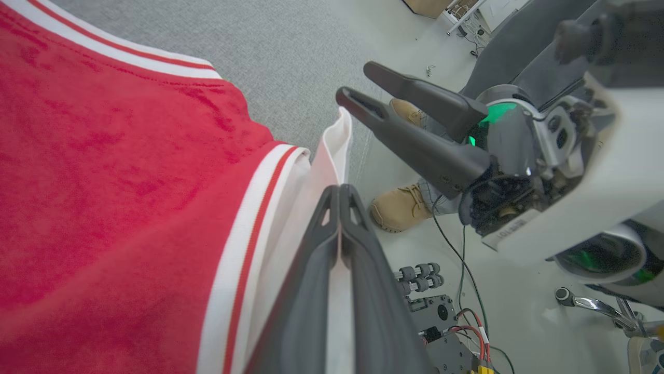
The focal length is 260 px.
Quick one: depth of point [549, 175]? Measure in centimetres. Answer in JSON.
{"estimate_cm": 9.8}
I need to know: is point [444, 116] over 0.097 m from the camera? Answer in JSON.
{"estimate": true}
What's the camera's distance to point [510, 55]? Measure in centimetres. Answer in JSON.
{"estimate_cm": 60.6}
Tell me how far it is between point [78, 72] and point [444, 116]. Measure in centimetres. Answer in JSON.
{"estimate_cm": 20.8}
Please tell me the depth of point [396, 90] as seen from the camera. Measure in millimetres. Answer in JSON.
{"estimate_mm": 167}
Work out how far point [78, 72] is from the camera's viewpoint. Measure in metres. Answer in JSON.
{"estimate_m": 0.124}
